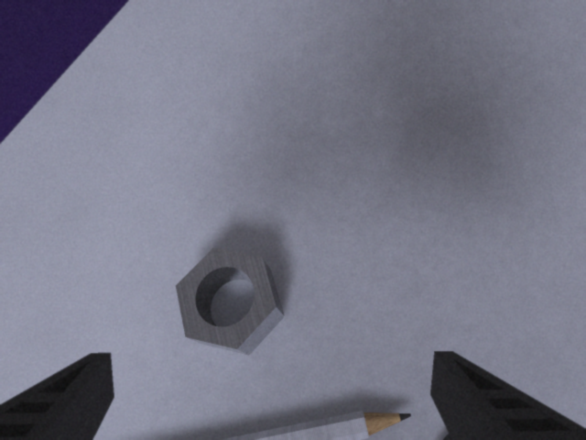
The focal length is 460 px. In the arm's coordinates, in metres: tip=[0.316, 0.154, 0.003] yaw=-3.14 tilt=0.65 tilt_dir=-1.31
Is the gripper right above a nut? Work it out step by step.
Nut: pixel (208, 285)
Spot straight below the gripper: (313, 390)
Error right in the picture: about -0.044 m
Error up in the picture: about 0.043 m
Picture right, in the arm's axes = (cos(yaw), sin(yaw)) = (cos(-3.14), sin(-3.14)) = (-1.000, -0.002)
Picture up, in the arm's axes = (-sin(yaw), cos(yaw)) = (0.002, -1.000)
Move = error right * picture right + error up * picture up = -0.044 * (-1.000, -0.002) + 0.043 * (0.002, -1.000) = (0.044, -0.043) m
Target = tip + move = (0.316, 0.154) + (0.044, -0.043) = (0.360, 0.111) m
Length of the move = sqrt(0.044^2 + (-0.043)^2) = 0.062 m
Lined up (within 0.02 m)? 0.062 >= 0.02, so no
